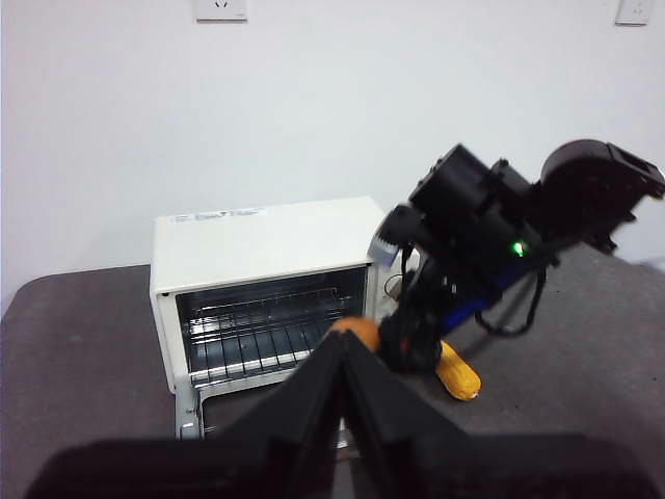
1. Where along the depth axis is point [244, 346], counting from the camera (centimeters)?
72.3
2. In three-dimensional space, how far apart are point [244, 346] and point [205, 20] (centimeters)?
54.9
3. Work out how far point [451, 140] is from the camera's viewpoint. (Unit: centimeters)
104.0
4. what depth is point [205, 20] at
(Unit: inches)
31.6
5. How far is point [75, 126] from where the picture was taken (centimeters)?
83.1
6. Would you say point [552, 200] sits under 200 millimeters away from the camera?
nope
